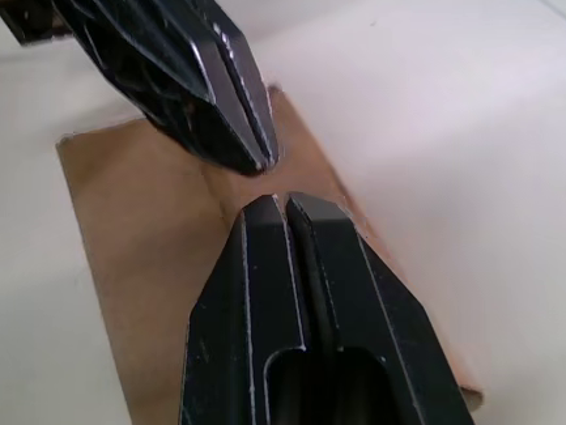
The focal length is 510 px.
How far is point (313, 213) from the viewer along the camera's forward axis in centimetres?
9.3

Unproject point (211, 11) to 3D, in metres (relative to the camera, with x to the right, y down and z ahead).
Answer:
(-0.017, -0.047, 0.115)

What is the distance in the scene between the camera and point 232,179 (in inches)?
4.93

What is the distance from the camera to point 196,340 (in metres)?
0.06

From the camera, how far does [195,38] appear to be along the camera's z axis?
0.11 meters

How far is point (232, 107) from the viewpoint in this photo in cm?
10.9

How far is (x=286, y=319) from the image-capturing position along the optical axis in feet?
0.21

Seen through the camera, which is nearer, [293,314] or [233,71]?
[293,314]

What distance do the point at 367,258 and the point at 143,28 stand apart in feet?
0.24

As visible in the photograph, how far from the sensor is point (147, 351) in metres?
0.11

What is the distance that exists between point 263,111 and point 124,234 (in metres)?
0.04

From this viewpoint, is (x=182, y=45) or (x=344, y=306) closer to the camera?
(x=344, y=306)

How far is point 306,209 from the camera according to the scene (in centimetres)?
9.6

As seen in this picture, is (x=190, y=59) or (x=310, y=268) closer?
(x=310, y=268)

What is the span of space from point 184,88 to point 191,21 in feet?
0.05

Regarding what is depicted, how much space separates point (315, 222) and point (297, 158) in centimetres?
4.6

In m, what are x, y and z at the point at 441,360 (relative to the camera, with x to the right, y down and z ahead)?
(0.019, 0.018, 0.065)

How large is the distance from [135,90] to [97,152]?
2.7 cm

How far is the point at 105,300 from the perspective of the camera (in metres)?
0.12

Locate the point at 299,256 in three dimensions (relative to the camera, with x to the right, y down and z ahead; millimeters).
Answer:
(2, 7, 77)
